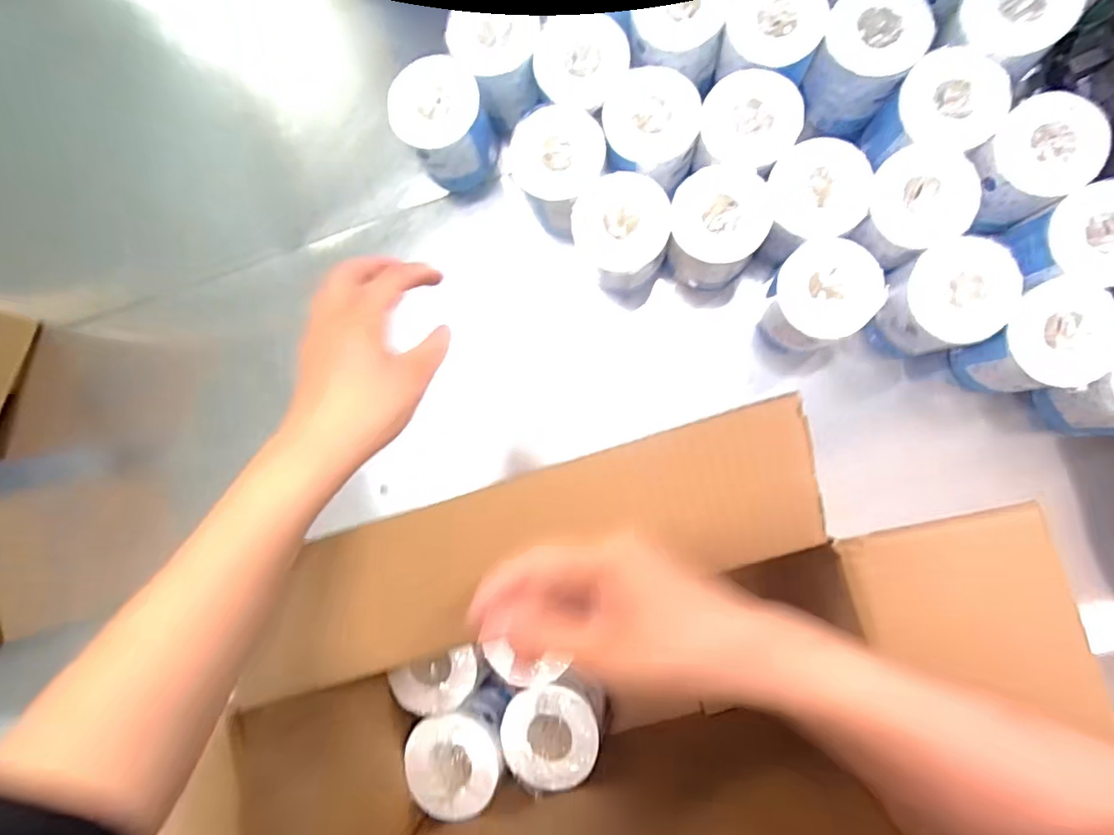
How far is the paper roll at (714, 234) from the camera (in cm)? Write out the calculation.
Endpoints: (720, 164), (720, 288)
Actual span ~ 13.3 cm
Span in pixels = 288 - 164 = 124 px
Focal length ~ 570 px
Distance from the camera = focal length * actual span / span in pixels = 570 * 13.3 / 124 = 61.1 cm
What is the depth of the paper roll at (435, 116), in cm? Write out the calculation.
Endpoints: (403, 68), (491, 178)
Actual span ~ 16.2 cm
Span in pixels = sqrt((491 - 403)**2 + (178 - 68)**2) = 141 px
Distance from the camera = focal length * actual span / span in pixels = 570 * 16.2 / 141 = 65.5 cm
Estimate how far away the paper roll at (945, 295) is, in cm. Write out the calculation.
Endpoints: (867, 329), (1022, 277)
Actual span ~ 17.0 cm
Span in pixels = sqrt((1022 - 867)**2 + (329 - 277)**2) = 163 px
Distance from the camera = focal length * actual span / span in pixels = 570 * 17.0 / 163 = 59.4 cm
